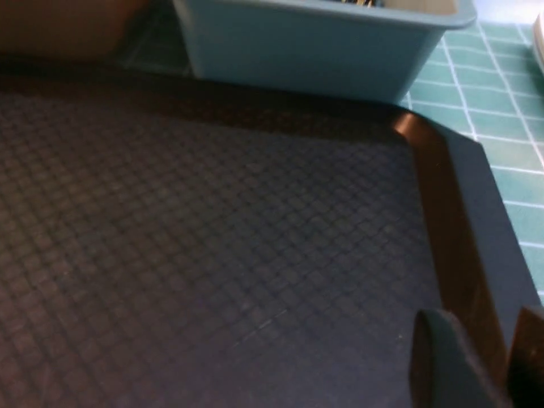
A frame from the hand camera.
**Question:** Of the two, the spot at pixel [132, 276] and the grey-blue tub @ [310, 50], which one is farther back?
**Answer:** the grey-blue tub @ [310, 50]

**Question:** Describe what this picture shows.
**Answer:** A close view of a dark, textured tray on a green tiled surface, with a grey-blue tub behind it and dark gripper fingers at the lower right.

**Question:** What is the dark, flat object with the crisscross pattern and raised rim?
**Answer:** It is a dark metal tray, like a baking tray.

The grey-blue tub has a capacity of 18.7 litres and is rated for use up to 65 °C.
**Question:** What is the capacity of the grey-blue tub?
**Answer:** 18.7 litres

**Question:** How do the spot at pixel [233, 141] and the tray @ [457, 186] compare, which is closer to the camera?
**Answer:** the tray @ [457, 186]

**Question:** distance from camera to the spot at pixel [137, 284], in inches?
**Answer:** roughly 10.5 inches

**Question:** Estimate the true distance between the spot at pixel [233, 141] and the tray @ [457, 186]. Measure in inches.
**Answer:** roughly 6.1 inches

